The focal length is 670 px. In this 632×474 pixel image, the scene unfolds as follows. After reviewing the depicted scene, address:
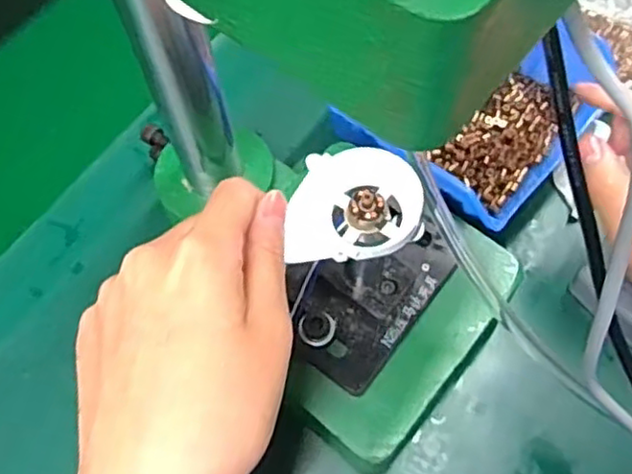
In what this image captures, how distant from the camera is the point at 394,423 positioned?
1.010ft

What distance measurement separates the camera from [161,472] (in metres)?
0.19

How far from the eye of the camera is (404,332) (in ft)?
1.05

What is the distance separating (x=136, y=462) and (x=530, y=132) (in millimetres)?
290

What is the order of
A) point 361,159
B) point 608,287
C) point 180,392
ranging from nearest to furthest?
point 180,392 → point 608,287 → point 361,159

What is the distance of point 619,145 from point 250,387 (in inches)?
8.56

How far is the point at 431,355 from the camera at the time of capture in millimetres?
320

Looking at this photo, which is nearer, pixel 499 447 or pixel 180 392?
pixel 180 392

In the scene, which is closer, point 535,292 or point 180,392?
point 180,392

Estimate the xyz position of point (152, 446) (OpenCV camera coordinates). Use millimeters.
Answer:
(-46, 59, 194)

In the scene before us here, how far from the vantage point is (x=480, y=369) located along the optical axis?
1.176 ft

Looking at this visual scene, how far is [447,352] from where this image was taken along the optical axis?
320mm

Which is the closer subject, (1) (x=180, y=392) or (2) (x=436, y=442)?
(1) (x=180, y=392)

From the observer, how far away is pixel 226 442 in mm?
198

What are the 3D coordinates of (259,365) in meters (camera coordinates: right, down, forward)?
(-0.017, 0.039, 0.207)

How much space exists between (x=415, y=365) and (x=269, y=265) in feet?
0.40

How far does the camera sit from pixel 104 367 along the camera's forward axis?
0.697 ft

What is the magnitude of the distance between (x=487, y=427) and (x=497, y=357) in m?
0.04

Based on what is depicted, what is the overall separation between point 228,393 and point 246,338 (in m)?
0.02

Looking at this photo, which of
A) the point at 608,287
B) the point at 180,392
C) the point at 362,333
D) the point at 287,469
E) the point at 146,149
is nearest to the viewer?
the point at 180,392

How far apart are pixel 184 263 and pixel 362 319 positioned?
127 millimetres

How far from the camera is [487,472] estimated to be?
1.115ft

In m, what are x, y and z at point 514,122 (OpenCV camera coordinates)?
(0.119, -0.069, 0.394)
